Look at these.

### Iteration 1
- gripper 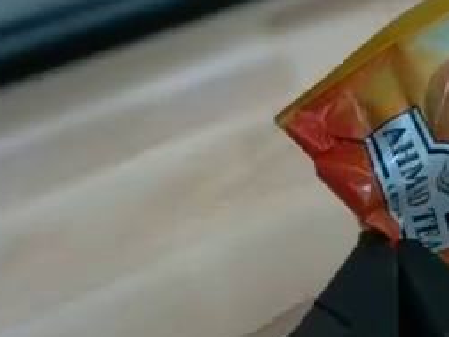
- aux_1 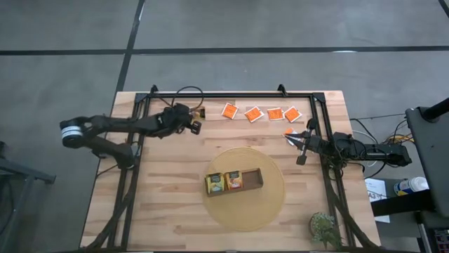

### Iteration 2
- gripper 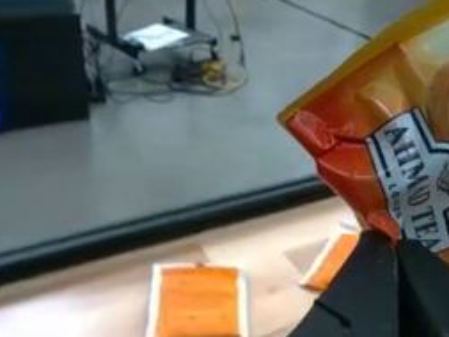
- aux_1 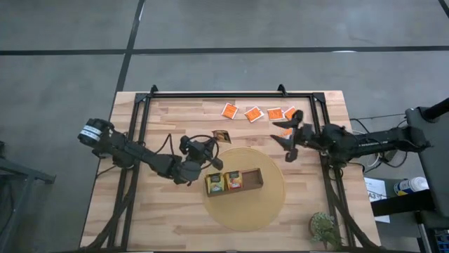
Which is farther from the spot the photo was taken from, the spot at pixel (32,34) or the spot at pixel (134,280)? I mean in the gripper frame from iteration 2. spot at pixel (32,34)
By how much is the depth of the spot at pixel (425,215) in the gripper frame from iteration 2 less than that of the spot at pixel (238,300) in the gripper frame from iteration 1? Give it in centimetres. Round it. 13
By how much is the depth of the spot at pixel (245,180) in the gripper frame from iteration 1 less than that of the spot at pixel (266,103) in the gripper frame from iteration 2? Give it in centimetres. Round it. 294
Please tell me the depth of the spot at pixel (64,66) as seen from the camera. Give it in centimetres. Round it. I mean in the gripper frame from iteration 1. 32
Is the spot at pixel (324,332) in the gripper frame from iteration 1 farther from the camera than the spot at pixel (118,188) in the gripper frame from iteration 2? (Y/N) N
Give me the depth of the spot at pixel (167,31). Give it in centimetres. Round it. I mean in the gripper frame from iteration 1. 32
